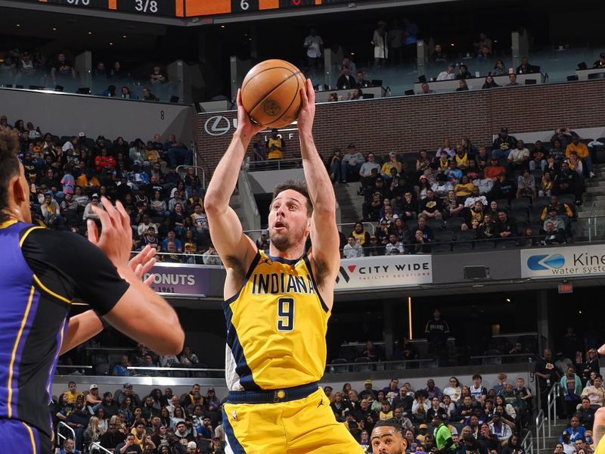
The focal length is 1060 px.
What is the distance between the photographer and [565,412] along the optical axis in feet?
75.2

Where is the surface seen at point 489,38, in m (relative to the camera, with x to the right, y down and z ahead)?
(6.38, -6.43, 36.00)

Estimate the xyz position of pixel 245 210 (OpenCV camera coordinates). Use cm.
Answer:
(-165, -47, 3058)

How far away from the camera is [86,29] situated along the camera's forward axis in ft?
117

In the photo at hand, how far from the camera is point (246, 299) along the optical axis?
6562 millimetres

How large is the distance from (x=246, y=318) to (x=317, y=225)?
0.76 m

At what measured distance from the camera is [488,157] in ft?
96.2

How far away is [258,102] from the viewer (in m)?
6.91

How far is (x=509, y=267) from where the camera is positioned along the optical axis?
2611 centimetres

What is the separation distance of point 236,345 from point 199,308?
946 inches

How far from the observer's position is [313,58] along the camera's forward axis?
35250 millimetres

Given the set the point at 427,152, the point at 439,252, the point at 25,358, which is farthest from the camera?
the point at 427,152

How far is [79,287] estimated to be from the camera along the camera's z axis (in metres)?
3.54

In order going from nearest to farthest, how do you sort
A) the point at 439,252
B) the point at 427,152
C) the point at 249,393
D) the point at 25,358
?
the point at 25,358 < the point at 249,393 < the point at 439,252 < the point at 427,152

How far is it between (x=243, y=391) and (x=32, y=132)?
25.0m

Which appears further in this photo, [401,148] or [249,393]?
[401,148]

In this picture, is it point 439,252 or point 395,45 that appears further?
point 395,45

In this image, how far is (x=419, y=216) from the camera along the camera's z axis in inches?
1037

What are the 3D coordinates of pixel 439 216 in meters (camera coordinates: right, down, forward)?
(3.45, -0.28, 26.69)

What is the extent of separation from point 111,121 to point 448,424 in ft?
55.5

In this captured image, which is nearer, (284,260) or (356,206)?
(284,260)

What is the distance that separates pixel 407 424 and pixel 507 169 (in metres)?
9.75

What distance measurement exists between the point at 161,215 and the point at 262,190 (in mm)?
4690
